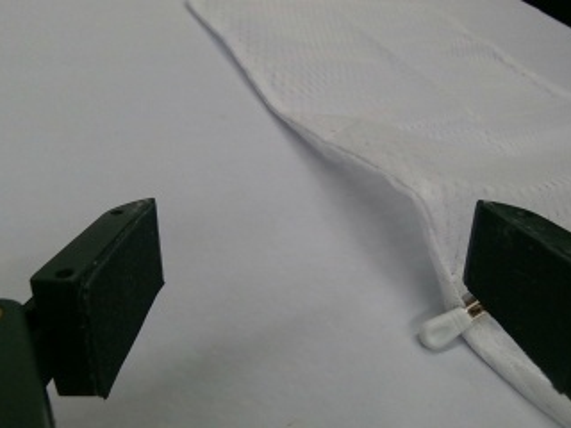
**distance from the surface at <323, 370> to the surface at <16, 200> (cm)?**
15.0

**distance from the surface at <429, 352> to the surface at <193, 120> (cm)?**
17.5

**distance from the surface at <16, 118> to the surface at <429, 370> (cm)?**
23.4

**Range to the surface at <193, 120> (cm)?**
22.9

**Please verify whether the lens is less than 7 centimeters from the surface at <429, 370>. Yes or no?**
no

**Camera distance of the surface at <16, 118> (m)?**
0.199

